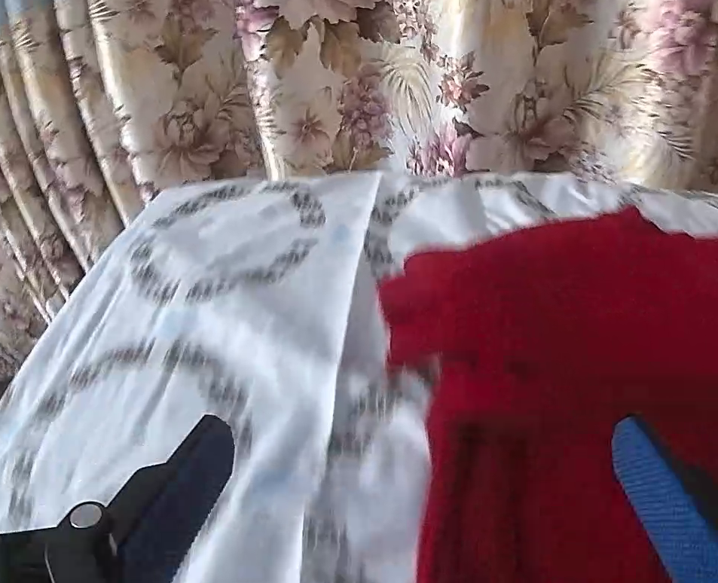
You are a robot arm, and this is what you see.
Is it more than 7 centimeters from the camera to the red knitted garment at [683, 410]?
yes
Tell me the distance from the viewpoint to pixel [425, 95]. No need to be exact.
49 centimeters
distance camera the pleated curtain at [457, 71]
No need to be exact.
42 centimeters
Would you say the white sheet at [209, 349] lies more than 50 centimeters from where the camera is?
no
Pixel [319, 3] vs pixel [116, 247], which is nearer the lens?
pixel [116, 247]
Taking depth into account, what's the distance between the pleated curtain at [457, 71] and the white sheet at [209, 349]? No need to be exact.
35 centimeters
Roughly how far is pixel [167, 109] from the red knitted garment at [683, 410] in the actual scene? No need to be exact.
63 centimeters
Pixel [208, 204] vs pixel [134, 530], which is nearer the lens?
pixel [134, 530]
